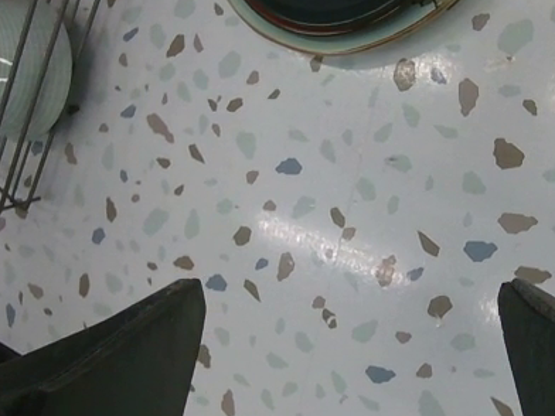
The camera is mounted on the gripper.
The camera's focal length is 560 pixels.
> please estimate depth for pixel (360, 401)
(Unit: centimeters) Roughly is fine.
35
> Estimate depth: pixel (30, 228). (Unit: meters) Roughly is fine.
0.51
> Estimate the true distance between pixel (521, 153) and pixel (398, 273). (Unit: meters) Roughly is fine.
0.10
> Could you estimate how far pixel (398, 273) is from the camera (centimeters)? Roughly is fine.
34
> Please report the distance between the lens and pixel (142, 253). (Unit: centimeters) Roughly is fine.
45
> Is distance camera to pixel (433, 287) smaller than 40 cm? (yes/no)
Yes.
